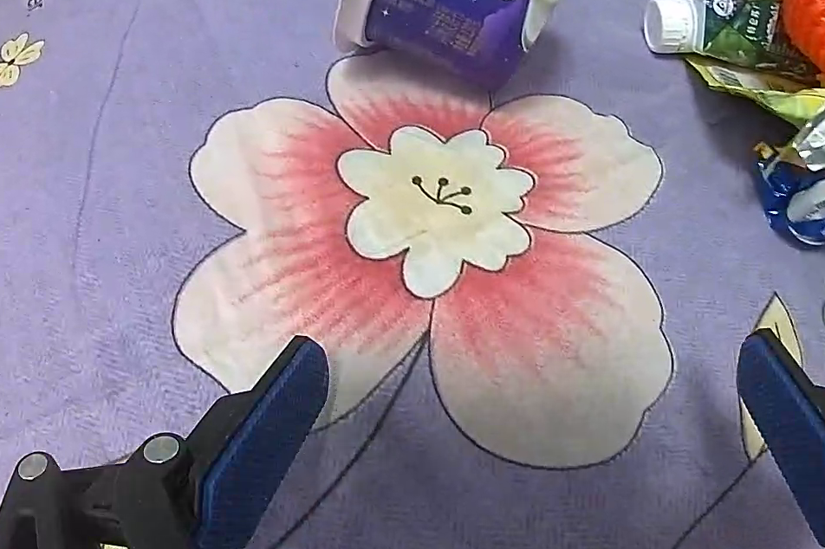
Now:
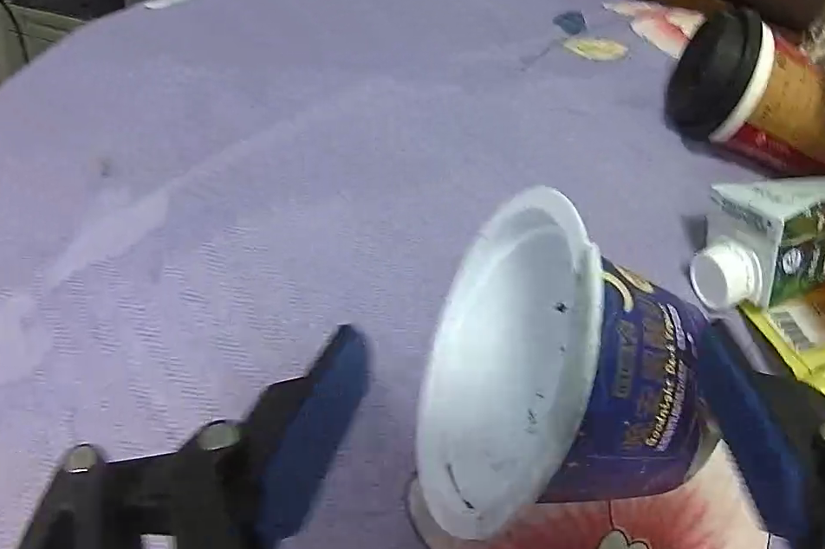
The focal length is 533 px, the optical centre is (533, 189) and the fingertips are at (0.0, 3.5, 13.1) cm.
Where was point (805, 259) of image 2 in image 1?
[740, 9]
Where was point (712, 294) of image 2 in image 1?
[655, 38]
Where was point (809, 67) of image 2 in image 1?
out of view
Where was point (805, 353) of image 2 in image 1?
[732, 87]
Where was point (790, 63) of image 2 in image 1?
out of view
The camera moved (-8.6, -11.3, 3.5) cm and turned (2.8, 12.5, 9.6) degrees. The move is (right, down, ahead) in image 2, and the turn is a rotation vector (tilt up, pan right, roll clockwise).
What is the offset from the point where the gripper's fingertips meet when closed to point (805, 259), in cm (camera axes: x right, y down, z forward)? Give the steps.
Same point in image 1: (740, 9)
Lens distortion: too large to triangulate
Depth ≈ 20.8 cm
Right of the camera ≈ 11.8 cm
Down from the camera ≈ 3.0 cm
From the fingertips = (right, down, depth) - fingertips = (11.8, 3.0, 20.8) - (0.0, 3.5, 13.1) = (11.8, -0.5, 7.7) cm
Would closing now pinch that exact spot? no
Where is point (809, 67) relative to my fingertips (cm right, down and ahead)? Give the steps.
Same point in image 1: out of view, so can't triangulate
Depth ≈ 28.6 cm
Right of the camera ≈ 16.7 cm
Down from the camera ≈ -7.4 cm
From the fingertips = (right, down, depth) - fingertips = (16.7, -7.4, 28.6) - (0.0, 3.5, 13.1) = (16.7, -10.9, 15.5) cm
Would closing now pinch that exact spot? no
